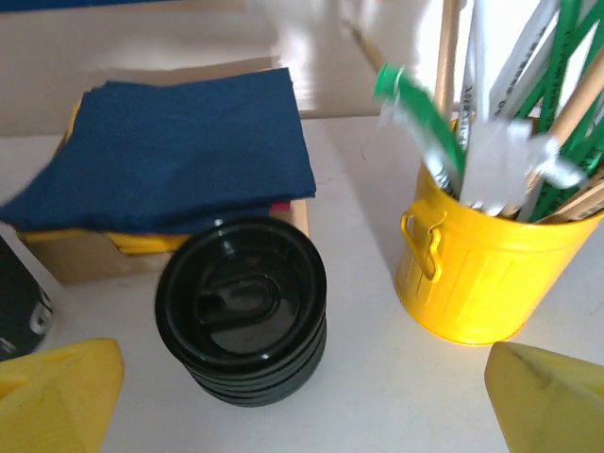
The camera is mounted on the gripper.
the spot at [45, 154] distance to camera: 17 inches
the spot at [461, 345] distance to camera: 9 inches
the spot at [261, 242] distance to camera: 9 inches
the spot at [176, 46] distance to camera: 16 inches
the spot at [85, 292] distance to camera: 11 inches
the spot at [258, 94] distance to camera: 14 inches
